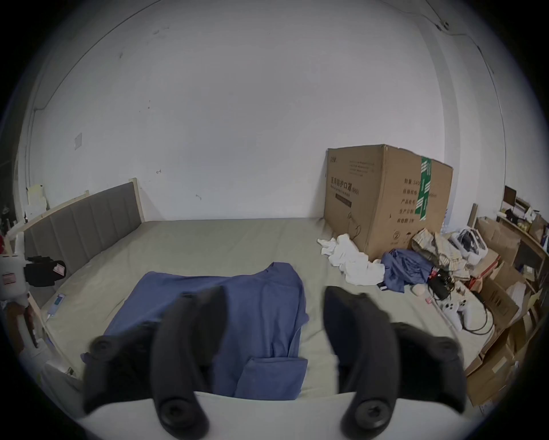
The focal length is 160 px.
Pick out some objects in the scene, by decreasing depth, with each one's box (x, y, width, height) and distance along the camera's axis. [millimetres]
1. white cloth: [317, 234, 68, 52], 650 mm
2. dark blue cloth: [381, 249, 52, 43], 533 mm
3. large cardboard box: [324, 145, 129, 115], 519 mm
4. dark blue cloth: [105, 263, 204, 137], 287 mm

